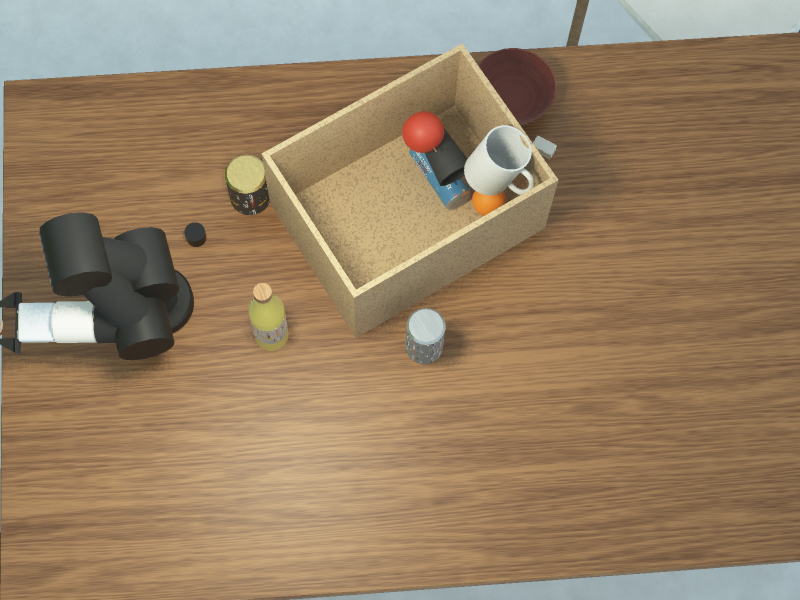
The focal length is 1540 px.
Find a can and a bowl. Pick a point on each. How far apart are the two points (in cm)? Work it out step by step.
Can: pixel (247, 184), depth ≈ 269.3 cm
Bowl: pixel (521, 82), depth ≈ 288.2 cm
Gap in the image plane ≈ 53.4 cm
Depth gap = 288.2 − 269.3 = 18.9 cm
Total distance = √(gap in the image plane² + depth gap²) = √(53.4² + 18.9²) = 56.6 cm
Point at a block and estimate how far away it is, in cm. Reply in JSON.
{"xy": [544, 147], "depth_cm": 282.2}
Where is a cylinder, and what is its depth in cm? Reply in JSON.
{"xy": [195, 234], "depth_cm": 274.9}
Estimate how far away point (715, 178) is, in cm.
282.9
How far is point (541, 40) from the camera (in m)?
3.946
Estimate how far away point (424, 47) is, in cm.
393.4
